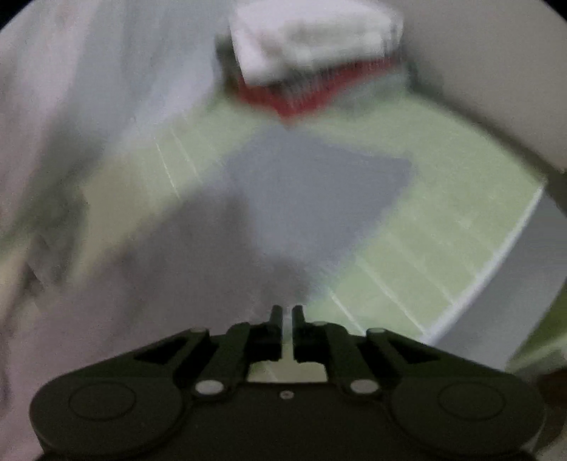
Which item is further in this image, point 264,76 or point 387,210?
point 264,76

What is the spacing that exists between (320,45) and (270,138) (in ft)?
0.54

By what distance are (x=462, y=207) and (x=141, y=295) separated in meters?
0.36

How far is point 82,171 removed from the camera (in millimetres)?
470

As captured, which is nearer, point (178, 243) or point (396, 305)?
point (396, 305)

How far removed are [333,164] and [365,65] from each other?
227 mm

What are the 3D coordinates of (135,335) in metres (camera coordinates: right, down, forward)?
(-0.153, 0.091, 0.222)

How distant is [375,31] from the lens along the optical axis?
0.28 meters

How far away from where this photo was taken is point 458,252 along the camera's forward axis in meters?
0.22

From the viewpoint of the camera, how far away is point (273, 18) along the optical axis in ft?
0.90

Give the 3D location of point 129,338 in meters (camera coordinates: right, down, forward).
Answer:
(-0.161, 0.095, 0.220)

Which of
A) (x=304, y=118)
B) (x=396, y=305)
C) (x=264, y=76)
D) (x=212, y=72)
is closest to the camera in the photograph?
(x=396, y=305)

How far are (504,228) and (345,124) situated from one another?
0.27 meters

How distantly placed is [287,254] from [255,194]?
99 mm

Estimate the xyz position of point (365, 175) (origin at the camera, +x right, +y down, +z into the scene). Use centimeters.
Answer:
(9.1, -8.1, 29.8)

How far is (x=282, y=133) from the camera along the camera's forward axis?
0.39 metres

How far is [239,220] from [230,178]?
0.08m

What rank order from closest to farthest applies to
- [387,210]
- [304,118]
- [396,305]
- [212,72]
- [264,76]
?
[396,305] < [387,210] < [264,76] < [304,118] < [212,72]

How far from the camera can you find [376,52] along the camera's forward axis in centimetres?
30.7

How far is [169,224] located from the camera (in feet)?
1.02

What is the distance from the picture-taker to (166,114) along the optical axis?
0.50m

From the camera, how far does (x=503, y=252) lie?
8.03 inches

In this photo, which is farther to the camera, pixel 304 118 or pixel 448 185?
pixel 304 118
